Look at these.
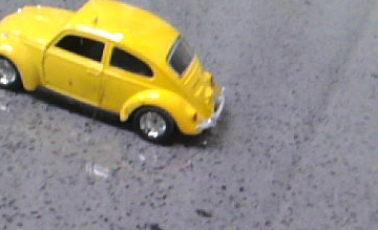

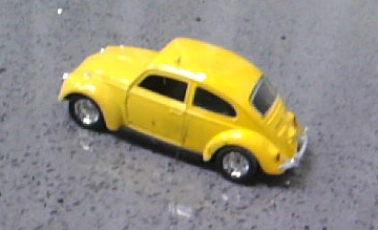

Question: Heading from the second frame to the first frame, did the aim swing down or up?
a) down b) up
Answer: a) down

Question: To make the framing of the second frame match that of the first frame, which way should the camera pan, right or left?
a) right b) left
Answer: a) right

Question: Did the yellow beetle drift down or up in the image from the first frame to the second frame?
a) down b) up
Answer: a) down

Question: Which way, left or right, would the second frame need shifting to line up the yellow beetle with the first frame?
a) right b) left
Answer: b) left

